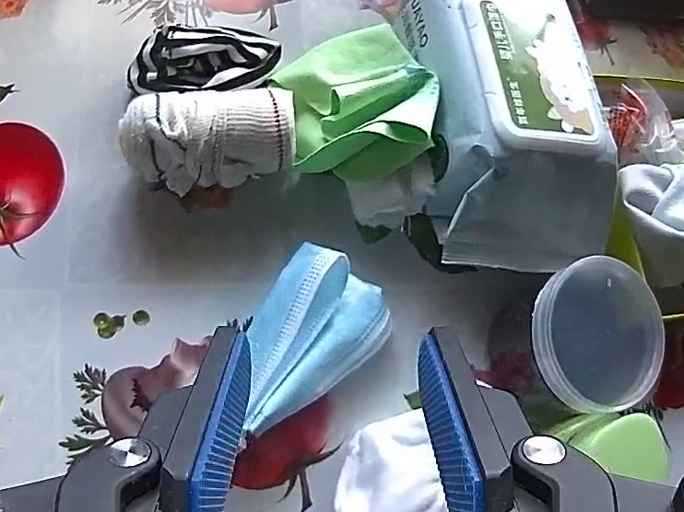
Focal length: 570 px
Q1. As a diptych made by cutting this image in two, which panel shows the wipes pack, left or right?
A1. right

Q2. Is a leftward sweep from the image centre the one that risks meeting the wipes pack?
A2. no

